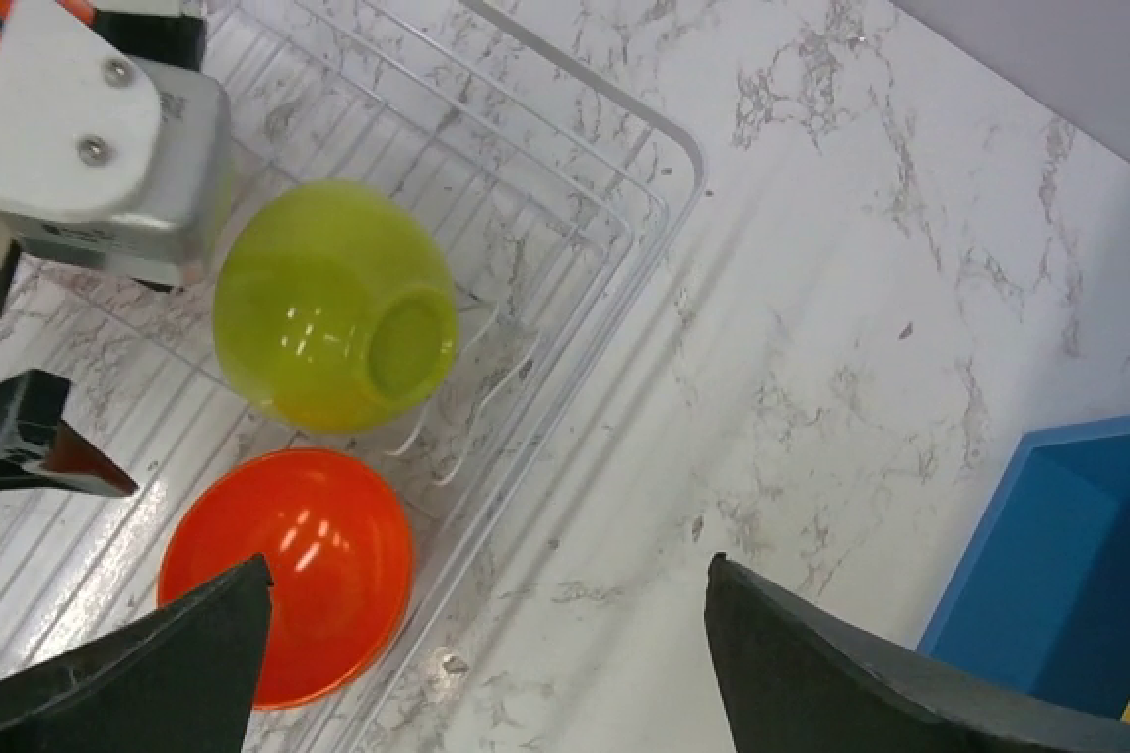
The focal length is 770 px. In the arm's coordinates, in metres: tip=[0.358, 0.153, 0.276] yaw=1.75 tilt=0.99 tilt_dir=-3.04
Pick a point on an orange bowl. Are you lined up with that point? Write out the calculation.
Orange bowl: at (326, 521)
Going straight down, the gripper lands at: (432, 575)
Offset right in the picture ≈ -0.050 m
Offset up in the picture ≈ 0.025 m
Picture right, in the arm's axes = (cos(yaw), sin(yaw)) = (cos(1.75), sin(1.75)) = (-0.178, 0.984)
Picture up, in the arm's axes = (-sin(yaw), cos(yaw)) = (-0.984, -0.178)
Move = offset right · picture right + offset up · picture up = -0.050 · (-0.178, 0.984) + 0.025 · (-0.984, -0.178) = (-0.016, -0.054) m
Goal = tip + move = (0.358, 0.153) + (-0.016, -0.054) = (0.342, 0.099) m
Length of the move = √((-0.016)² + (-0.054)²) = 0.056 m
Lined up (within 0.02 m)? 0.056 ≥ 0.02, so no
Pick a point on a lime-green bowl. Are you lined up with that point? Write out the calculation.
Lime-green bowl: at (334, 300)
Going straight down, the gripper lands at: (432, 575)
Offset right in the picture ≈ -0.044 m
Offset up in the picture ≈ 0.107 m
Picture right, in the arm's axes = (cos(yaw), sin(yaw)) = (cos(1.75), sin(1.75)) = (-0.178, 0.984)
Picture up, in the arm's axes = (-sin(yaw), cos(yaw)) = (-0.984, -0.178)
Move = offset right · picture right + offset up · picture up = -0.044 · (-0.178, 0.984) + 0.107 · (-0.984, -0.178) = (-0.097, -0.062) m
Goal = tip + move = (0.358, 0.153) + (-0.097, -0.062) = (0.261, 0.091) m
Length of the move = √((-0.097)² + (-0.062)²) = 0.115 m
Lined up (within 0.02 m)? 0.115 ≥ 0.02, so no
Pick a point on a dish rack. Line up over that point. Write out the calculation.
Dish rack: at (553, 188)
Going straight down, the gripper lands at: (432, 575)
Offset right in the picture ≈ 0.066 m
Offset up in the picture ≈ 0.215 m
Picture right, in the arm's axes = (cos(yaw), sin(yaw)) = (cos(1.75), sin(1.75)) = (-0.178, 0.984)
Picture up, in the arm's axes = (-sin(yaw), cos(yaw)) = (-0.984, -0.178)
Move = offset right · picture right + offset up · picture up = 0.066 · (-0.178, 0.984) + 0.215 · (-0.984, -0.178) = (-0.223, 0.027) m
Goal = tip + move = (0.358, 0.153) + (-0.223, 0.027) = (0.135, 0.180) m
Length of the move = √((-0.223)² + 0.027²) = 0.225 m
Lined up before the move (within 0.02 m)? 0.225 ≥ 0.02, so no
